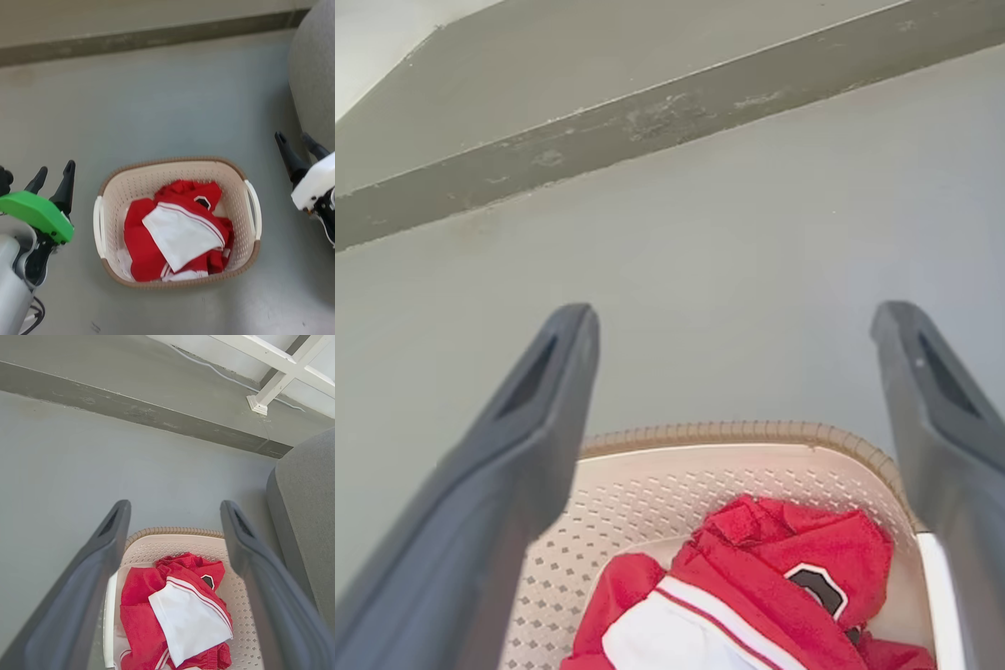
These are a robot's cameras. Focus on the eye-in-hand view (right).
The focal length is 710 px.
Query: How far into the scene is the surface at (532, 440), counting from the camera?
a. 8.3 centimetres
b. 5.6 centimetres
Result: a.
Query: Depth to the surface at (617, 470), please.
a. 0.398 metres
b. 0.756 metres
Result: a.
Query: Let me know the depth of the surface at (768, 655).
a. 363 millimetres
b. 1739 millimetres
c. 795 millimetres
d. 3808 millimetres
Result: a.
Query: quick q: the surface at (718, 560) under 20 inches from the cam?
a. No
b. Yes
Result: b.
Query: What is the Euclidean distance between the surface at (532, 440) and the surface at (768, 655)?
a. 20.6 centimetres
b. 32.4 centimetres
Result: b.
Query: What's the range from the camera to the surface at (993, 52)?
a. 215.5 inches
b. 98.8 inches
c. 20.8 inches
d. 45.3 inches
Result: c.
